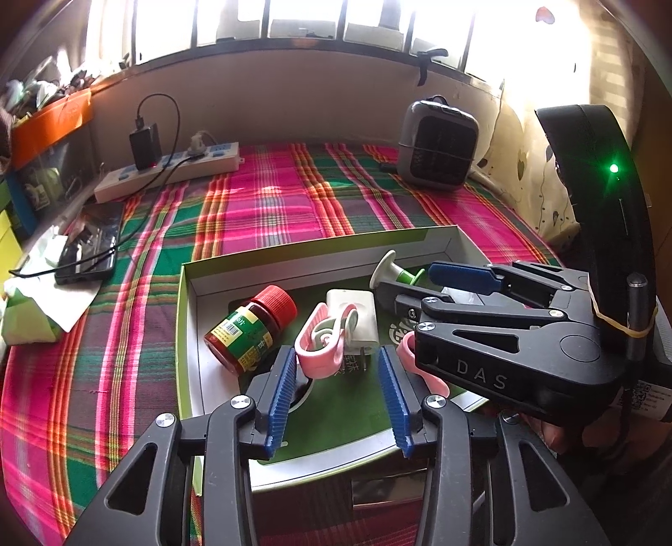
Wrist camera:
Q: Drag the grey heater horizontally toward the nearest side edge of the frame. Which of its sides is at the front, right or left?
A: right
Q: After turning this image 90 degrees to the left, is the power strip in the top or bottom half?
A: bottom
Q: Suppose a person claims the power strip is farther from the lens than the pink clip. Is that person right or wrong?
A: right
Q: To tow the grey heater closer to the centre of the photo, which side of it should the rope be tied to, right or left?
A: left
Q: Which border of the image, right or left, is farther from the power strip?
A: right
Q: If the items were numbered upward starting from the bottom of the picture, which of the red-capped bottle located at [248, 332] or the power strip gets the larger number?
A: the power strip
